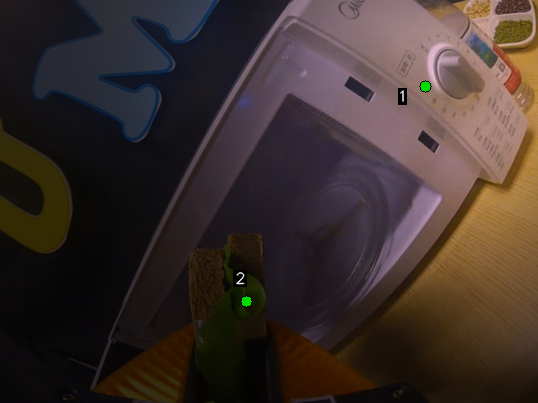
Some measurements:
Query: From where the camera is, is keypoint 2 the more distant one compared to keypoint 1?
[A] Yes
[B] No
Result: B
